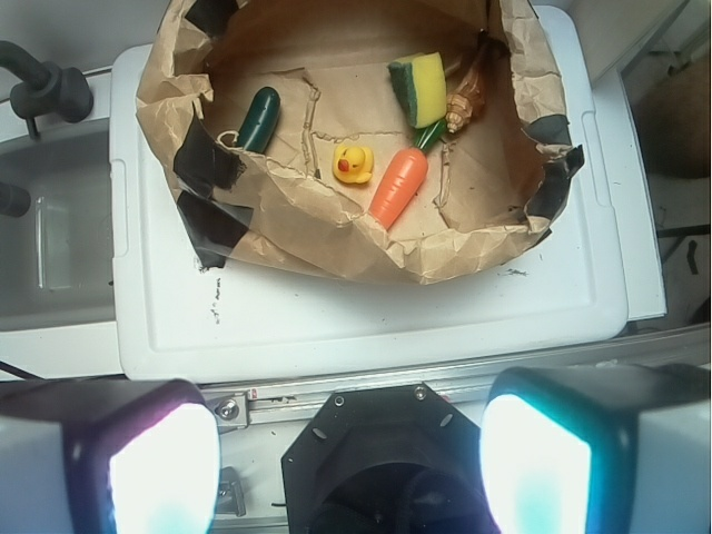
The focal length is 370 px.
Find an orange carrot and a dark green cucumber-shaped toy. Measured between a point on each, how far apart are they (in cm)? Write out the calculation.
Orange carrot: at (406, 171), depth ≈ 27.6 cm
Dark green cucumber-shaped toy: at (256, 132), depth ≈ 28.0 cm
Offset across the image ≈ 11.9 cm
Depth offset = 28.0 - 27.6 = 0.4 cm
Total distance = √(offset across the image² + depth offset²) = √(11.9² + 0.4²) = 11.9 cm
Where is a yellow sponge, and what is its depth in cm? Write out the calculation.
Location: (416, 75)
Edges: (413, 56), (428, 124)
Apparent size = √((428 - 413)² + (124 - 56)²) = 70 px
True size ≈ 4.8 cm
Distance = focal length × true size / apparent size = 370 × 4.8 / 70 = 25.4 cm
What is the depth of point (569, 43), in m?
0.297
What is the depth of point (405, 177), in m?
0.276
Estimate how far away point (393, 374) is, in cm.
28.4
